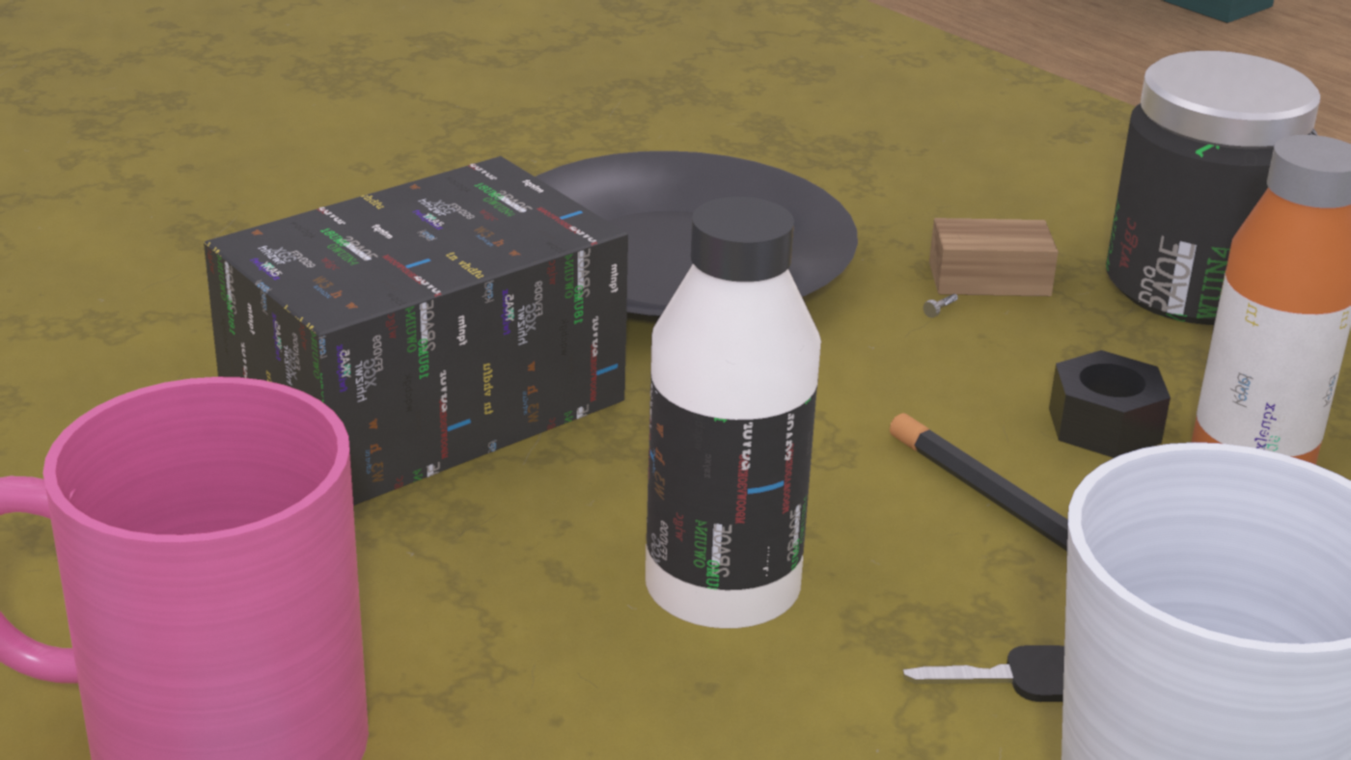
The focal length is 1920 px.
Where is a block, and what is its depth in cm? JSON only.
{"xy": [993, 257], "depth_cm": 79.6}
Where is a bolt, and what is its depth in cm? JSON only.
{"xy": [935, 306], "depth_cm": 78.3}
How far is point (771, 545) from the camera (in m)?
0.598
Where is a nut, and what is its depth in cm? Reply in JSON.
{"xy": [1109, 403], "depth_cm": 69.5}
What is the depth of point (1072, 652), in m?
0.477
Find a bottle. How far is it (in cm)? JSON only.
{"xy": [731, 423], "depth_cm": 57.0}
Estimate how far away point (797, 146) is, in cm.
93.0
